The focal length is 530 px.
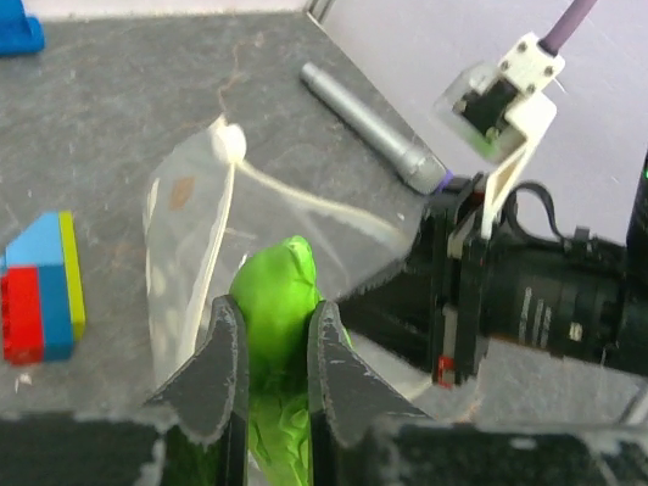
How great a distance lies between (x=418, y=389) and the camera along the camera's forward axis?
302 millimetres

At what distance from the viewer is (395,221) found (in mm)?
627

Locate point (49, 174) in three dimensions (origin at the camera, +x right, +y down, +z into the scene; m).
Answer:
(-0.243, -0.060, 0.450)

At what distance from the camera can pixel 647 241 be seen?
0.21 m

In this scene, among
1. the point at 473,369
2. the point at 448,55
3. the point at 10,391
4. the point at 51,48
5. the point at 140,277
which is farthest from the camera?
the point at 448,55

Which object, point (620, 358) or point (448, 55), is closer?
point (620, 358)

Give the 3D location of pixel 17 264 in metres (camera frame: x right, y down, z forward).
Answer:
(-0.218, 0.016, 0.361)

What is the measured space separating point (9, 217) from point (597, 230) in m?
0.65

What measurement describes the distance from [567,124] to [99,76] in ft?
1.80

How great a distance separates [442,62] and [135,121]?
1.443ft

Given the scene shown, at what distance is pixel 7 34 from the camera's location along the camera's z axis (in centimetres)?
49.1

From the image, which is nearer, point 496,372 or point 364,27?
point 496,372

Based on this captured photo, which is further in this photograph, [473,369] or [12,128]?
[12,128]

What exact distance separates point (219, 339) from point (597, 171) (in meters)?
0.66

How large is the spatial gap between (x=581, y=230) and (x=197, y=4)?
610 millimetres

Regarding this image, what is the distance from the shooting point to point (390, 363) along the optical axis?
320 millimetres

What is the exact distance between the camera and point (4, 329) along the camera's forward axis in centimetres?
34.6

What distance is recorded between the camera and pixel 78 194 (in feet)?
1.48

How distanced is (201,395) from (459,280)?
205mm

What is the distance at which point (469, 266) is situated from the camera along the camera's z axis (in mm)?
245

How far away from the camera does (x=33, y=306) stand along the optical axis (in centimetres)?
35.0

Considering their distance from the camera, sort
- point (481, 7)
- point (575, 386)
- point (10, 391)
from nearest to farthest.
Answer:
point (10, 391)
point (575, 386)
point (481, 7)

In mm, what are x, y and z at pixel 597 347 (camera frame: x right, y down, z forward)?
(122, 47, 243)
